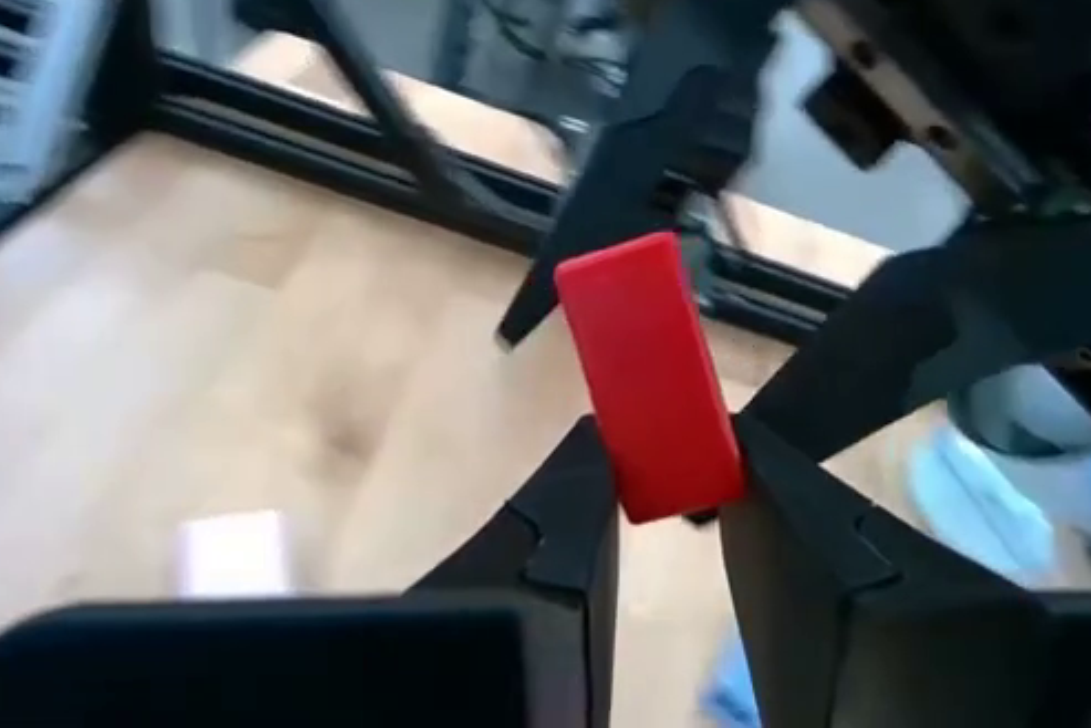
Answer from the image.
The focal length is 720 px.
What is the maximum extent of the red block in inches?
Answer: About 1.4in, I think.
Give your best guess for how wide the red block is. (in inches)
Answer: Probably around 0.6in.
Depth reading at the red block in inches?
Answer: Roughly 3.6in from the viewpoint.
